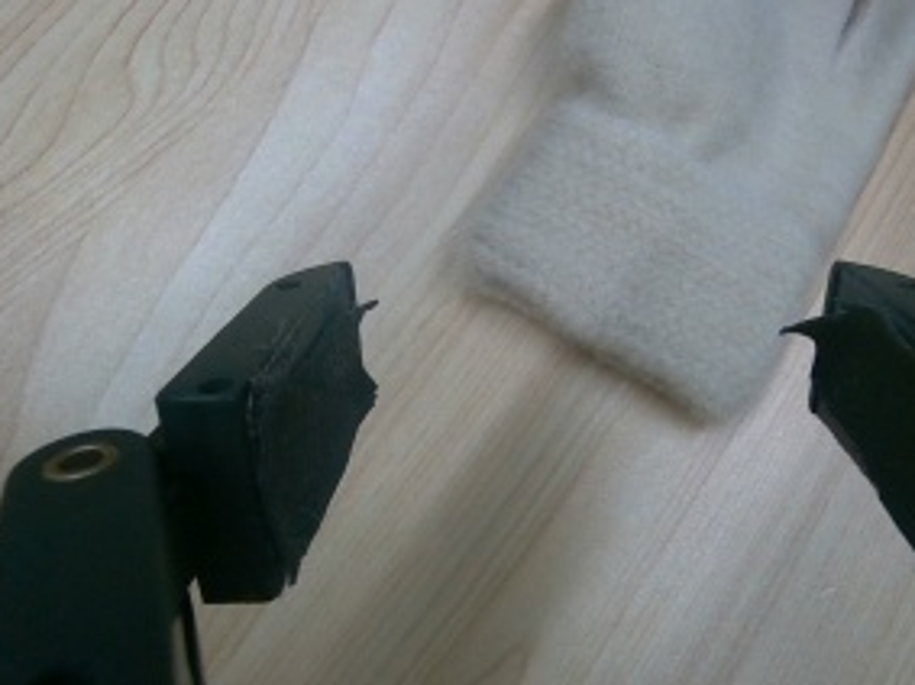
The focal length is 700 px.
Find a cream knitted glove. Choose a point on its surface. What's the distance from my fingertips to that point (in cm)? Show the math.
Where the fingertips would meet: at (574, 293), depth ≈ 10.8 cm
Cream knitted glove: at (654, 231), depth ≈ 16.7 cm
Forward = object depth - fingertip depth = 16.7 - 10.8 = 5.9 cm
Right of the fingertips ≈ 2.2 cm
Down from the fingertips ≈ -1.7 cm
Distance = √(forward² + right² + down²) = √(5.9² + 2.2² + (-1.7)²) = 6.5 cm
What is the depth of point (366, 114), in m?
0.177
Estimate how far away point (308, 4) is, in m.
0.184
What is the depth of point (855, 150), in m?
0.194
